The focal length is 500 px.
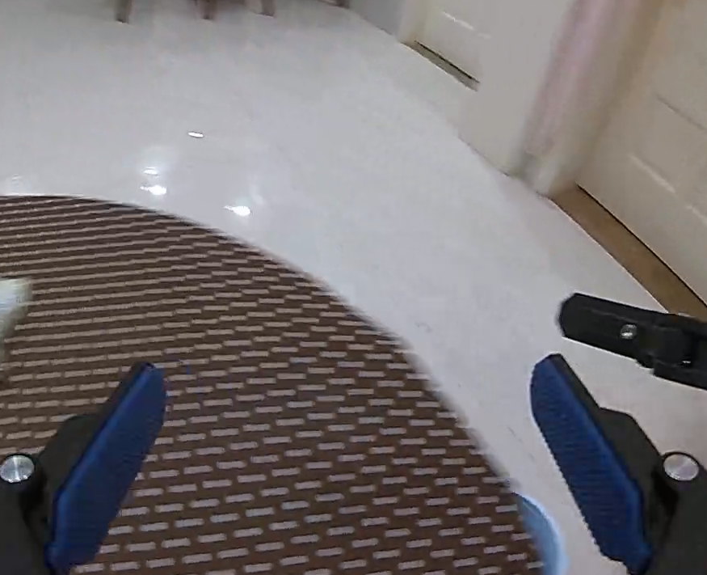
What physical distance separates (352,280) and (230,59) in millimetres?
1377

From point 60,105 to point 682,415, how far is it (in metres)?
2.347

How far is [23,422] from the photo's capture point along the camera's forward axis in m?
0.202

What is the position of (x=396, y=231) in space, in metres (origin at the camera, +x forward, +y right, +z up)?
(1.438, 0.125, 0.161)

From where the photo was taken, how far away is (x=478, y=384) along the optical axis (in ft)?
3.679

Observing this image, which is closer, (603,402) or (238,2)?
(603,402)

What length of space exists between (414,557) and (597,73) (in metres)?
1.635

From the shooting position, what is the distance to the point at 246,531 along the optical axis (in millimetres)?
209

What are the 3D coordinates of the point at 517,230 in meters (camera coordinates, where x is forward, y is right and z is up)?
(1.554, 0.535, 0.176)

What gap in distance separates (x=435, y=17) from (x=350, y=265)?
1.851 metres

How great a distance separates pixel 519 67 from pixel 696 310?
1.073 m

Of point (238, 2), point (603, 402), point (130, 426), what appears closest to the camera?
point (130, 426)

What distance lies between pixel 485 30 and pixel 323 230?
1.558 meters

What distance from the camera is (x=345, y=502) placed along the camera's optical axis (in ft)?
0.752

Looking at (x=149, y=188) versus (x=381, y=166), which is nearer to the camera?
(x=149, y=188)

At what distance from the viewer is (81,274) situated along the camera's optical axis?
0.269 meters

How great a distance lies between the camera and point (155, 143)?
1509 millimetres

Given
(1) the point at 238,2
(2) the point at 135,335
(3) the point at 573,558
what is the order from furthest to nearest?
(1) the point at 238,2 → (3) the point at 573,558 → (2) the point at 135,335

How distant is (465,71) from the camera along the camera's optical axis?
239.1 centimetres

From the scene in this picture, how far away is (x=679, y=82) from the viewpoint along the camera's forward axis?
1.310 metres

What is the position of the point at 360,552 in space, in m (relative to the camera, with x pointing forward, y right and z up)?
(0.214, 0.004, -0.127)

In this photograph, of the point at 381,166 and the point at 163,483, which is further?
the point at 381,166

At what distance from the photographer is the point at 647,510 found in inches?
2.63
